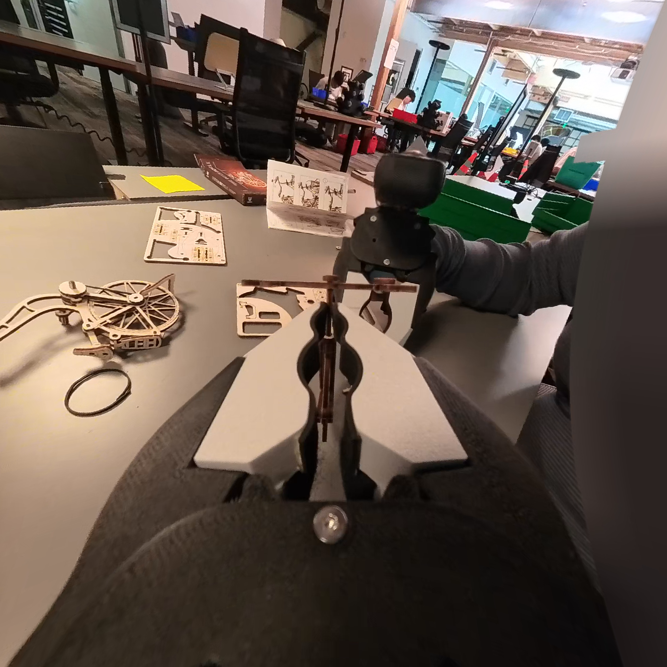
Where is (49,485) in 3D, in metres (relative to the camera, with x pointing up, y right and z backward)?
(-0.086, -0.160, -0.158)

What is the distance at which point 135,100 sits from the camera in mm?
4345

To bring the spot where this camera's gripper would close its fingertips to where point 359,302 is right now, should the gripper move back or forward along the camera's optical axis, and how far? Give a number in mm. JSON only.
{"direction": "forward", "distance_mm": 104}

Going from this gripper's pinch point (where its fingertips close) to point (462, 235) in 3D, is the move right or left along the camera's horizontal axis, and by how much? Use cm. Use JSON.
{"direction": "right", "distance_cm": 26.3}

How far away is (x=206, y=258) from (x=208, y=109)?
220.4 centimetres

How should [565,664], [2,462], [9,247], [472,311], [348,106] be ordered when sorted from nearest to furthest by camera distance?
[565,664] < [2,462] < [9,247] < [472,311] < [348,106]

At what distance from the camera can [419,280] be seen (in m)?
0.255

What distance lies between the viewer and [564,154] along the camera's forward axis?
3655 mm

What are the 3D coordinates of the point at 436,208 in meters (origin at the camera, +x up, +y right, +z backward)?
(0.250, 0.205, -0.558)

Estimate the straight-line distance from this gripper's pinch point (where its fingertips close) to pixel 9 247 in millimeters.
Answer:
373

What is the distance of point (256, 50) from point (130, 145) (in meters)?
1.894

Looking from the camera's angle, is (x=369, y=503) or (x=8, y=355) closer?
(x=369, y=503)

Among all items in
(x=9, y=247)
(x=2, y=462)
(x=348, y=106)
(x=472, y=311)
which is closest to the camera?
(x=2, y=462)

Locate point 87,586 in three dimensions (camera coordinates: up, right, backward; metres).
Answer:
(-0.042, -0.040, -0.046)

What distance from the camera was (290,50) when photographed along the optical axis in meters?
1.717

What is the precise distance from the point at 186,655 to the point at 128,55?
702.9 cm

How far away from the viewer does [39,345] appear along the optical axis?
0.718 feet

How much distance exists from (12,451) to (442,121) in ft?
17.384

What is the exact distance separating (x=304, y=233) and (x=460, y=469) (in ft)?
1.609

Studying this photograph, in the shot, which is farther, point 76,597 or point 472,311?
point 472,311

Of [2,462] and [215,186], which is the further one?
[215,186]

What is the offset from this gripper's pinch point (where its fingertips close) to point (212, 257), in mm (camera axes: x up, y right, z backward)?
(83, -158, -212)

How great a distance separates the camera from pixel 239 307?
304mm

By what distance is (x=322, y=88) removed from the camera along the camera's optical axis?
374.2 cm

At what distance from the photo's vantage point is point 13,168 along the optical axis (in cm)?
39.7

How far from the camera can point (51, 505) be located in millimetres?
152
